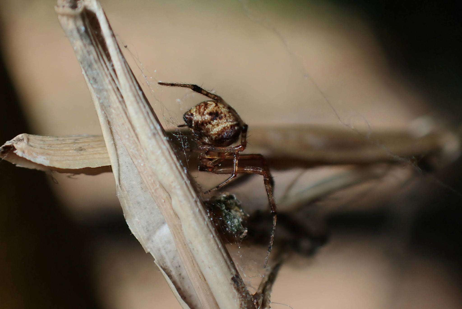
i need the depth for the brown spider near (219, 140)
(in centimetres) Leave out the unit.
2.3

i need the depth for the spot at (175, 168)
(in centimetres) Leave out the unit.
1.5

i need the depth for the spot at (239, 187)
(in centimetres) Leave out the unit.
2.5

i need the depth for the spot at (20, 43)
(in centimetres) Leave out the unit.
2.5

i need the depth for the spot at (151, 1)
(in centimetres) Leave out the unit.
2.7

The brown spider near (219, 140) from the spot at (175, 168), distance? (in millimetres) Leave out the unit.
9

